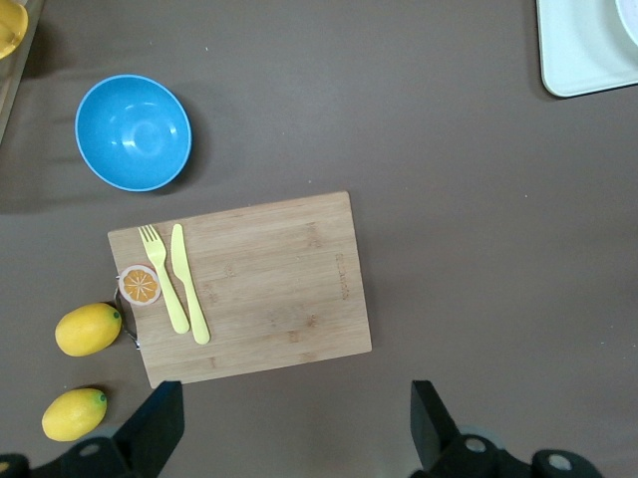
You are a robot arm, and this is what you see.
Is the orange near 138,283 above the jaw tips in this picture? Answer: yes
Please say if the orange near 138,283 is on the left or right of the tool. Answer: left
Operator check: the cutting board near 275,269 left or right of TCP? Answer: left
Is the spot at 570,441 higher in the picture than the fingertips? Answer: no
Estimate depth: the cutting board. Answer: 54 centimeters
